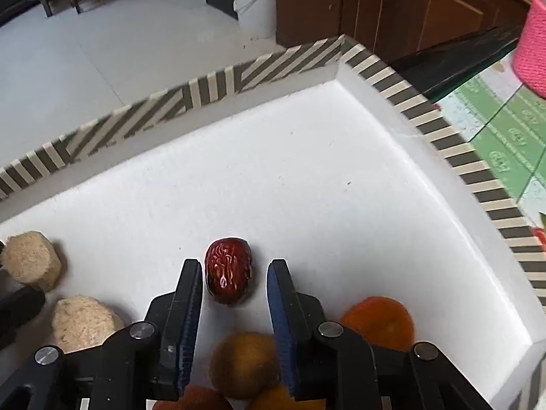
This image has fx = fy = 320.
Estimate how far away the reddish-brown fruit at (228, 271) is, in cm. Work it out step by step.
Actual size ≈ 2.7 cm
Opposite edges: (228, 237), (228, 304)
Size in pixels = 304 − 237 = 67 px
Distance from the camera = focal length × actual size ÷ size in pixels = 320 × 2.7 ÷ 67 = 12.9 cm
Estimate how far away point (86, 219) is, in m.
0.153
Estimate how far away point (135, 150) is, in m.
0.166
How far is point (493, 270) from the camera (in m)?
0.121
